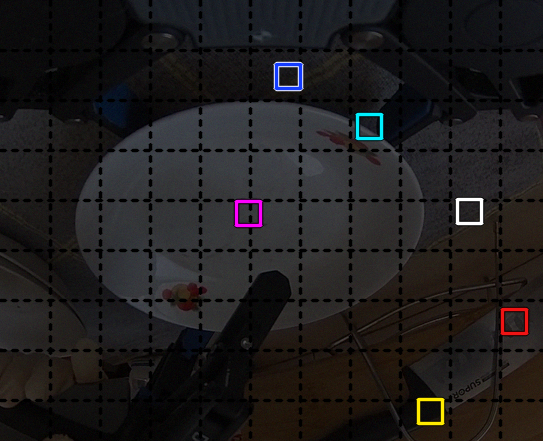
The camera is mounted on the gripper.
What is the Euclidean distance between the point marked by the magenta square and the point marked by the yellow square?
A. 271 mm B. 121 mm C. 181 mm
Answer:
C. 181 mm
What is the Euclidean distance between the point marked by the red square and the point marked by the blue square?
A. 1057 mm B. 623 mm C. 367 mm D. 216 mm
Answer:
D. 216 mm
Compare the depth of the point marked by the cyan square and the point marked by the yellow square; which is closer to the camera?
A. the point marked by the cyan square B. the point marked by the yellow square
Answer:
A. the point marked by the cyan square
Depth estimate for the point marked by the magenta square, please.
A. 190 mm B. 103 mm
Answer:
A. 190 mm
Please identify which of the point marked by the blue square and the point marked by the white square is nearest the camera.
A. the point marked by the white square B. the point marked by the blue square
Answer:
B. the point marked by the blue square
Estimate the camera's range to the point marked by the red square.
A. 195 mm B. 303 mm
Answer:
A. 195 mm
